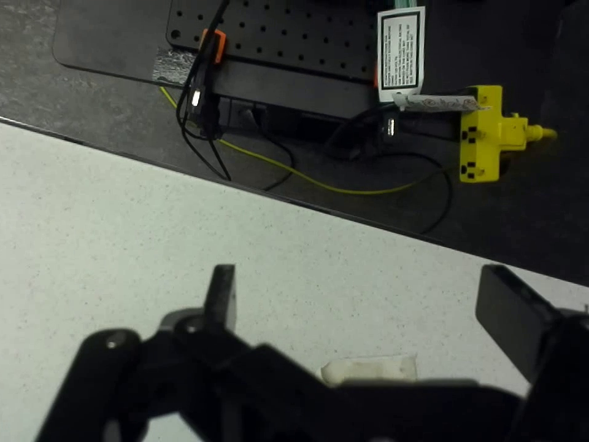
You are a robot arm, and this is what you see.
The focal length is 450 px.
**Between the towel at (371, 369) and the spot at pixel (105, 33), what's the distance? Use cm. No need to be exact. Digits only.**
52

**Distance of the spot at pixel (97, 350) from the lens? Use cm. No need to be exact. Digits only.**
10

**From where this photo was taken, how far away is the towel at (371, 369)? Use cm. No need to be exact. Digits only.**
51

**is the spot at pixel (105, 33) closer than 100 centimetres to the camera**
yes

